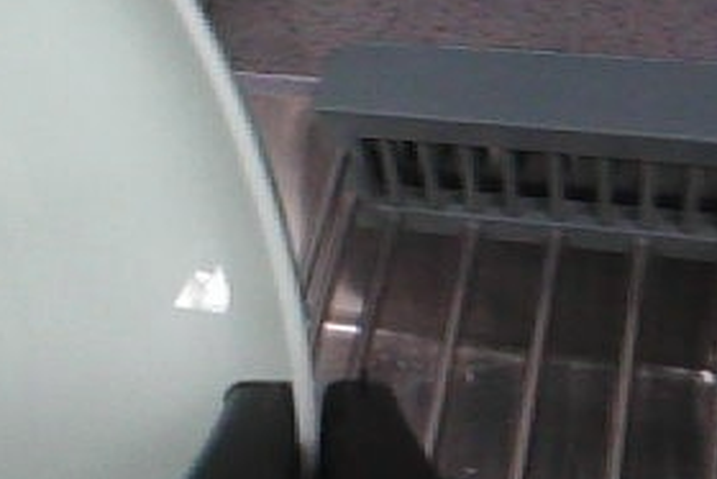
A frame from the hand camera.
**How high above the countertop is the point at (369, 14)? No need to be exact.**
0.00 meters.

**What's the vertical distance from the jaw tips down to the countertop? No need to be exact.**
0.28 meters.

